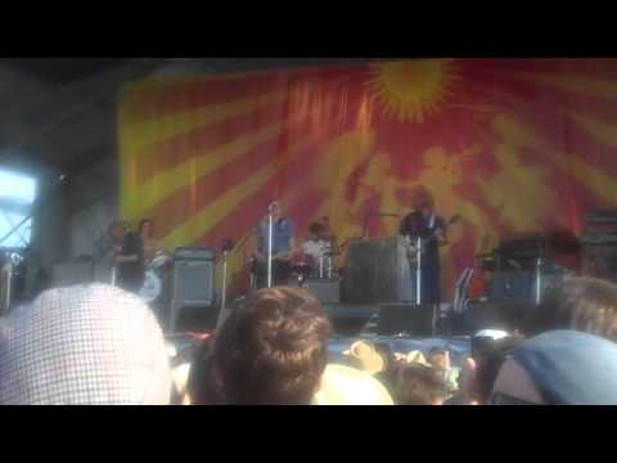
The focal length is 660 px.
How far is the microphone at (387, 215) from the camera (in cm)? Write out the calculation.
Opposite edges: (372, 214), (402, 215)
Actual size across the line of sight ≈ 38.0 cm
Size in pixels = √((402 - 372)² + (215 - 214)²) = 30 px
Depth = focal length · actual size / size in pixels = 660 · 38.0 / 30 = 836.0 cm
